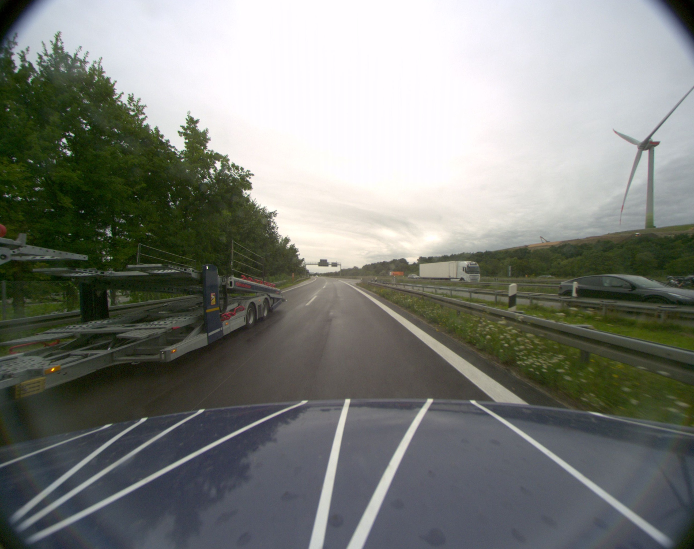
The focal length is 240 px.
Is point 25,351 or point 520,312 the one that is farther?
point 520,312

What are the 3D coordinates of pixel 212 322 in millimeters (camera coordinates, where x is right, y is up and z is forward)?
(-2919, -965, 5231)

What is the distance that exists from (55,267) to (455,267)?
45939mm

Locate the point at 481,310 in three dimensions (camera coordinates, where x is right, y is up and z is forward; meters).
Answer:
(6.57, -1.66, 12.07)

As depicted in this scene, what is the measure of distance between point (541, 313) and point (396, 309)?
232 inches

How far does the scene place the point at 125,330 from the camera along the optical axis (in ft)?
16.7

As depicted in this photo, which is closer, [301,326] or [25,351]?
[25,351]

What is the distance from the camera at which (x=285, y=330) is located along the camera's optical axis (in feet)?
24.9

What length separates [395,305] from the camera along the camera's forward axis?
12259 millimetres

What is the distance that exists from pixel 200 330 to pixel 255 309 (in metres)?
2.04

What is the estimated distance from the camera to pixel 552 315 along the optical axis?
9.65m

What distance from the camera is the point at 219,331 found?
5510 millimetres

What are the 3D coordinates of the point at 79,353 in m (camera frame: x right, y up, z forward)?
(-5.27, -1.49, 4.78)

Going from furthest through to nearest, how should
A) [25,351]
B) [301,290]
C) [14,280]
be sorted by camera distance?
1. [301,290]
2. [25,351]
3. [14,280]

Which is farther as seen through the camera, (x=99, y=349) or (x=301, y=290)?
(x=301, y=290)

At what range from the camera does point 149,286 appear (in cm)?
553

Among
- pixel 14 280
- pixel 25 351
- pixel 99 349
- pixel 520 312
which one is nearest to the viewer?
pixel 14 280

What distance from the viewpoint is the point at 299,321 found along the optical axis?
359 inches

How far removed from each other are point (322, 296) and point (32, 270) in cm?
1670

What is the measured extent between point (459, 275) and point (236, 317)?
136ft

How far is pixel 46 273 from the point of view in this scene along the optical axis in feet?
8.79

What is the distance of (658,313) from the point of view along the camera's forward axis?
6.81 m

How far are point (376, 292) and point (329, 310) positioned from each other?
27.0ft
